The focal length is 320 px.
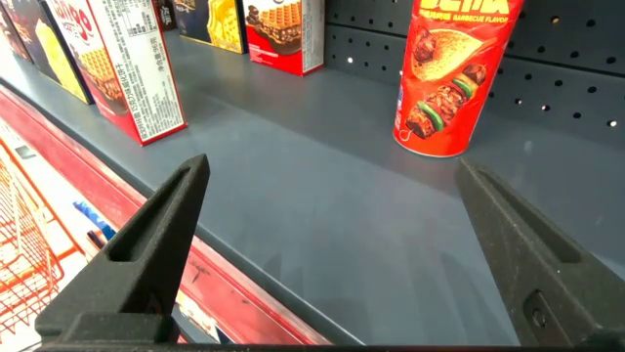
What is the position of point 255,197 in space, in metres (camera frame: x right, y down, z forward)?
(-0.045, 0.018, 0.266)

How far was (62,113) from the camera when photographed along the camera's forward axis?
0.363 meters

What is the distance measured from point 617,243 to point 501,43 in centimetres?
17.1

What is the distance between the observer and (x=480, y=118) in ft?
1.188

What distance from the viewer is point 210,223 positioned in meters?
0.243

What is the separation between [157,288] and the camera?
0.265ft

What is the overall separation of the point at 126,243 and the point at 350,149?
0.826 feet

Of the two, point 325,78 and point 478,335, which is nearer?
point 478,335

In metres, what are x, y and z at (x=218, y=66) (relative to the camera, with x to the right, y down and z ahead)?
(-0.135, -0.161, 0.471)

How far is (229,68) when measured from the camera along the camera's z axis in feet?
1.516

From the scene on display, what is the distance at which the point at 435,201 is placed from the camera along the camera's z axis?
0.262 meters

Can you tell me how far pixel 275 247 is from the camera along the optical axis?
0.227 metres

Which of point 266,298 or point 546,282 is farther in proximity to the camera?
point 266,298

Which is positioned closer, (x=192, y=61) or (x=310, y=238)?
(x=310, y=238)

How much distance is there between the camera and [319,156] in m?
0.306

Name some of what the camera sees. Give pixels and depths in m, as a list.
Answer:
- grey shelf [322,225]: 0.243 m
- red can [444,79]: 0.261 m

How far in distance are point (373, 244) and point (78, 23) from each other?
0.300m

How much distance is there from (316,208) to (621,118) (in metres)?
0.334
